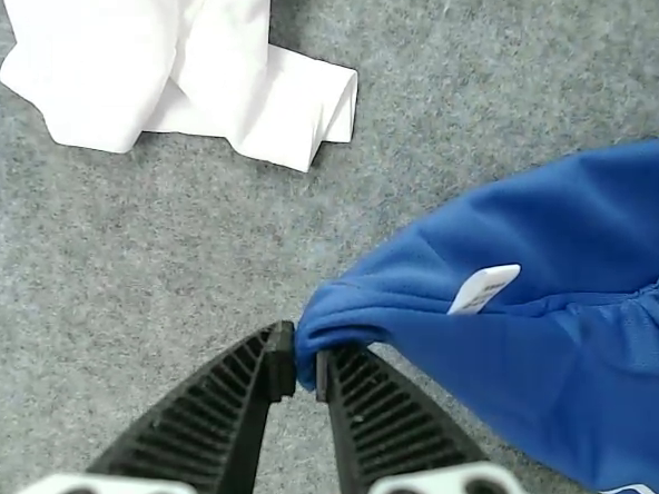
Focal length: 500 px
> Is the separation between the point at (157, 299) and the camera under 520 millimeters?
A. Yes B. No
A. Yes
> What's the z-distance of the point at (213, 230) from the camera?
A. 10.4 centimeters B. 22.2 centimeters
B. 22.2 centimeters
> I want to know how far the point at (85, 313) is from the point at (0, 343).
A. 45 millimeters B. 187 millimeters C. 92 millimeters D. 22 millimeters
A. 45 millimeters
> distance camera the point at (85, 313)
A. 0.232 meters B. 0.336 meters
A. 0.232 meters
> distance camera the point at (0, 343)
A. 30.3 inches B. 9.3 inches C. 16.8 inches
B. 9.3 inches
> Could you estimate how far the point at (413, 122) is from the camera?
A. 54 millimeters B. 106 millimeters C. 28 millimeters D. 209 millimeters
D. 209 millimeters
